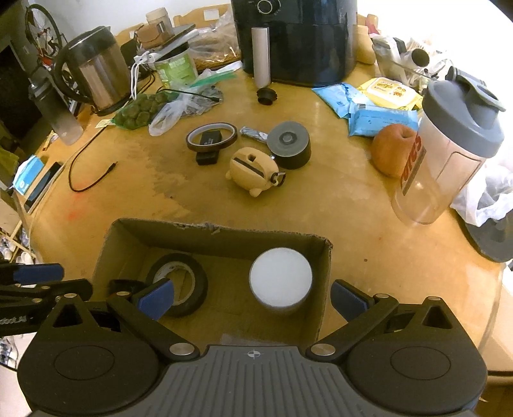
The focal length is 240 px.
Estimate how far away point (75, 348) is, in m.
0.04
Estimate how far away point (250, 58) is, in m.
0.44
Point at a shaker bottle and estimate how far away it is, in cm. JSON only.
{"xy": [453, 162], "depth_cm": 15.7}
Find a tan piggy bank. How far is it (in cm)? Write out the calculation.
Position in the image: (253, 170)
Endpoints: (244, 188), (267, 155)
Size in the image = sqrt((267 - 244)^2 + (188 - 155)^2) = 40 px
Real size: about 5.3 cm
Distance = focal length * real size / size in the image = 240 * 5.3 / 40 = 31.8 cm
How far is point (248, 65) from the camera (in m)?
0.46
